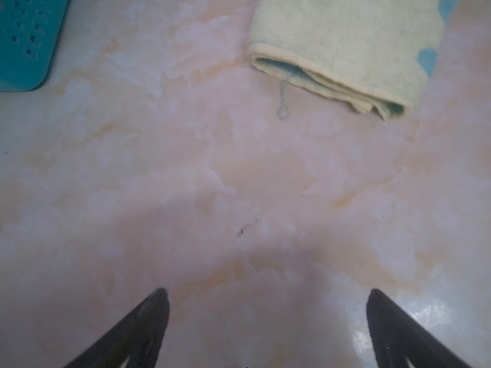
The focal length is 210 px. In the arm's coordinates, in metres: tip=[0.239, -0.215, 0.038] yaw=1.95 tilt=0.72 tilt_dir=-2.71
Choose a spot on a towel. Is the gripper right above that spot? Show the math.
Towel: at (355, 50)
Going straight down, the gripper lands at: (267, 286)
Gap right in the image ≈ 0.064 m
Gap up in the image ≈ 0.144 m
Image right, in the arm's axes = (cos(yaw), sin(yaw)) = (cos(1.95), sin(1.95)) = (-0.370, 0.929)
Image up, in the arm's axes = (-sin(yaw), cos(yaw)) = (-0.929, -0.370)
Move = gap right × image right + gap up × image up = 0.064 × (-0.370, 0.929) + 0.144 × (-0.929, -0.370) = (-0.157, 0.006) m
Target = tip + move = (0.239, -0.215) + (-0.157, 0.006) = (0.082, -0.209) m
Distance to move = √((-0.157)² + 0.006²) = 0.157 m
Lined up (within 0.02 m)? 0.157 ≥ 0.02, so no
